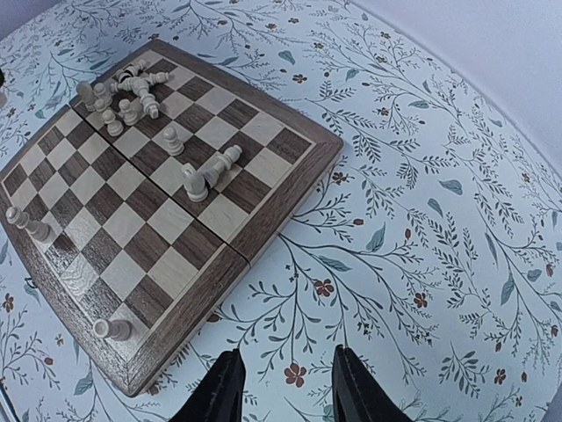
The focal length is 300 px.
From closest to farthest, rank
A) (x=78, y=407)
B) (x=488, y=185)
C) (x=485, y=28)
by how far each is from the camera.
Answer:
(x=78, y=407) → (x=488, y=185) → (x=485, y=28)

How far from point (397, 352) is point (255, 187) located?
0.603 ft

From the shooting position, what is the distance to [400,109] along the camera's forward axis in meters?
0.33

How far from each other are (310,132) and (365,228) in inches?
4.02

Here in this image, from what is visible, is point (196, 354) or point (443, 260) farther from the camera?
point (443, 260)

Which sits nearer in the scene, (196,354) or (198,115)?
(196,354)

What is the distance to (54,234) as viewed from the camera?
0.704ft

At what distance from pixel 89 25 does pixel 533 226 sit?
753 mm

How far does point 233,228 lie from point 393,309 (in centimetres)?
15.2

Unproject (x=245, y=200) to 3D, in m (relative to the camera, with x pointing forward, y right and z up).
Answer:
(0.239, -0.030, 0.007)

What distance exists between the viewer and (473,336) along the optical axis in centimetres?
22.6

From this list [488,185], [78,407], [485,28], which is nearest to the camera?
[78,407]

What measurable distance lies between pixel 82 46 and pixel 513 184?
664 millimetres

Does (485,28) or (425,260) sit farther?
(485,28)

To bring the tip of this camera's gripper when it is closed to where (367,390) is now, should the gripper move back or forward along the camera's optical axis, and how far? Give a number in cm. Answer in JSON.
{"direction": "back", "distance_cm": 2.8}

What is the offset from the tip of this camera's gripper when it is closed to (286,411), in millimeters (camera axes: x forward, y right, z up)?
(103, 2, -105)

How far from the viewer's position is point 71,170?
241mm

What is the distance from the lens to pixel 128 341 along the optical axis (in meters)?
0.19

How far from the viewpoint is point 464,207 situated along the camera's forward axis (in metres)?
0.28

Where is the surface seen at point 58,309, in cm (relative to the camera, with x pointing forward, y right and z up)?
(18.9, -18.5, -8.2)

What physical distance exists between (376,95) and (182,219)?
0.27 meters

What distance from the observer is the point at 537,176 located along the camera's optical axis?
313 millimetres

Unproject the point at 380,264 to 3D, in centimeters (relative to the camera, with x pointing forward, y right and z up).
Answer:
(25.1, 8.6, -4.9)

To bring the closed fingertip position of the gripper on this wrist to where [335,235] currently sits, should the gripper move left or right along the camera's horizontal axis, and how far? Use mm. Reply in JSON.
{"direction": "right", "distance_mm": 45}

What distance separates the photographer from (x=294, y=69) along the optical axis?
13.56 inches

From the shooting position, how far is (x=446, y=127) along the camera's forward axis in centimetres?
32.6

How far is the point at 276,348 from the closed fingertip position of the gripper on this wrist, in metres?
0.14
